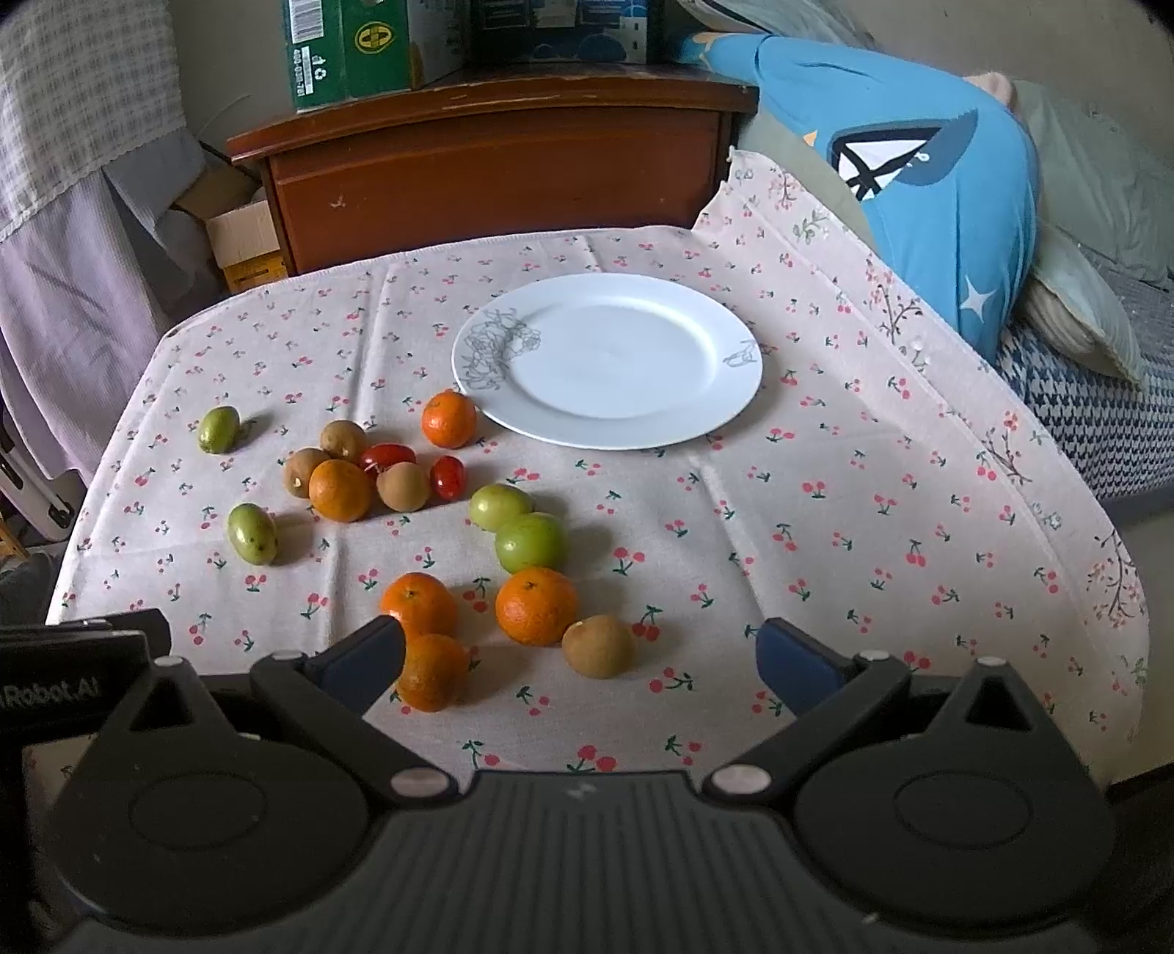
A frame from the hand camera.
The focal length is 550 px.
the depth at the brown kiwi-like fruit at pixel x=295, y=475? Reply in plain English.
It's roughly 27.0 cm from the lens.

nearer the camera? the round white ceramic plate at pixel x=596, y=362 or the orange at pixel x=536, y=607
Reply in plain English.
The orange is nearer the lens.

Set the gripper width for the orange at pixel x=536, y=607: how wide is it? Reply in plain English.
Maybe 3.0 cm.

